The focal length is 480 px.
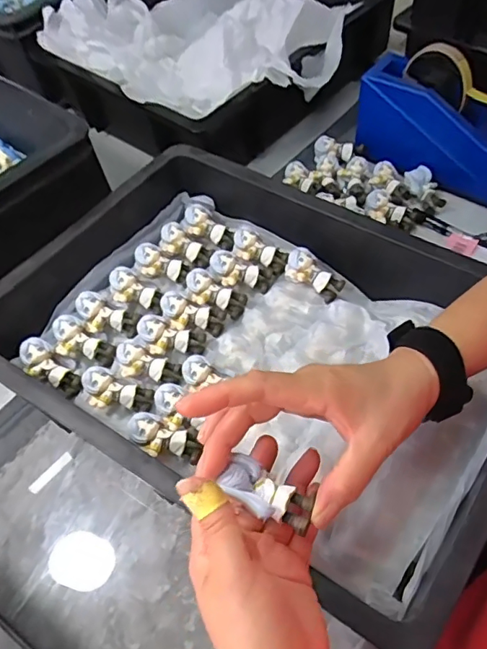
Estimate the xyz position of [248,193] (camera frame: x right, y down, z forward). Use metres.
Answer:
(0.010, -0.127, 0.534)

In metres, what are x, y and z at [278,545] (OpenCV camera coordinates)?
(0.021, 0.130, 0.263)

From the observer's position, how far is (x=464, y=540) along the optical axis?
26.8cm

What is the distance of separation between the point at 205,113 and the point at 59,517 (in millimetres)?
449

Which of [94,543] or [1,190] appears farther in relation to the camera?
[1,190]

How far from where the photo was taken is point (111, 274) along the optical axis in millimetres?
514

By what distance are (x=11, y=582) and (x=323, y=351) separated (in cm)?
32.6

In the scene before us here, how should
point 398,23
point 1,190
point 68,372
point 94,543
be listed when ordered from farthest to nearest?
1. point 398,23
2. point 1,190
3. point 68,372
4. point 94,543

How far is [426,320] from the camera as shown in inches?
17.28

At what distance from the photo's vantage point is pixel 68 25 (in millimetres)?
682

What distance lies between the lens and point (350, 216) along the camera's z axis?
0.463 metres

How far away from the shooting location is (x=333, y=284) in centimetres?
48.6

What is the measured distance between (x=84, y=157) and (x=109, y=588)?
0.423 metres

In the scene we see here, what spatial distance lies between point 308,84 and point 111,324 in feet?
1.163

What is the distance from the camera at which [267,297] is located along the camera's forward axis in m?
0.502

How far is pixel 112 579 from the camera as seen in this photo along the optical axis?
0.371 meters

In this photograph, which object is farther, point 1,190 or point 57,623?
point 1,190

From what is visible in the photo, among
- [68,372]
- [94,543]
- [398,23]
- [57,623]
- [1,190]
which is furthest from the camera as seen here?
[398,23]

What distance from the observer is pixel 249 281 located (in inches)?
19.93

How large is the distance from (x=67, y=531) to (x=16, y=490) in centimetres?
6.7

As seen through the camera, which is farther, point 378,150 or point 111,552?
point 378,150

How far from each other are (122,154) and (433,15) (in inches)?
16.57

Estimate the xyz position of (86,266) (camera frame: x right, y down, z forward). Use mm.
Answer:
(-153, -50, 527)
